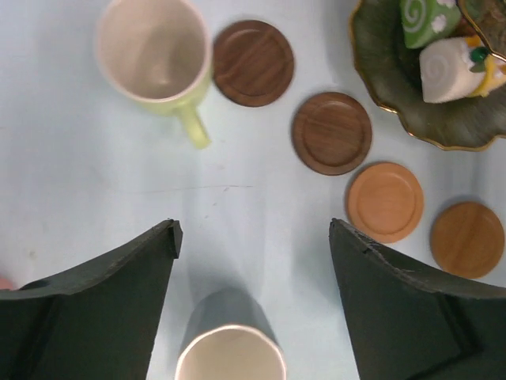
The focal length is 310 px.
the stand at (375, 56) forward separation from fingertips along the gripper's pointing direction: 233 mm
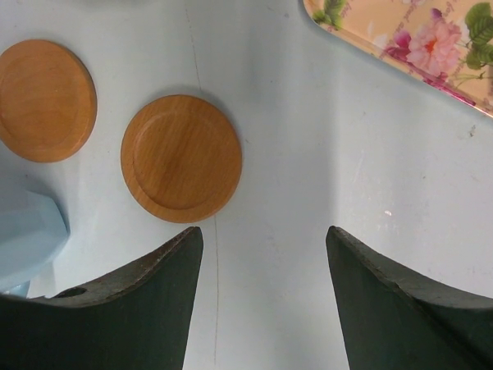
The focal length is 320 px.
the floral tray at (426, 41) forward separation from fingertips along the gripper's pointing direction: 114 mm
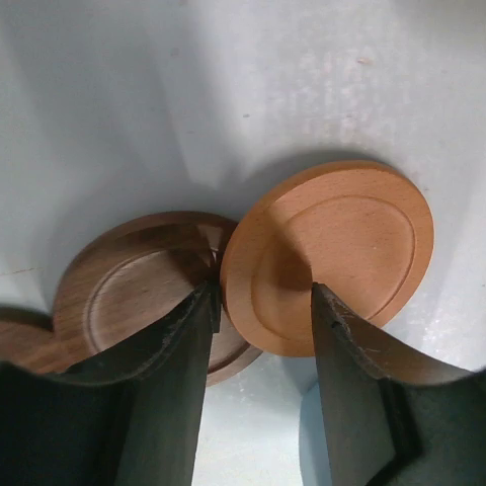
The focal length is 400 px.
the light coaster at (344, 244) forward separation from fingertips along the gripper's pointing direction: 17 mm
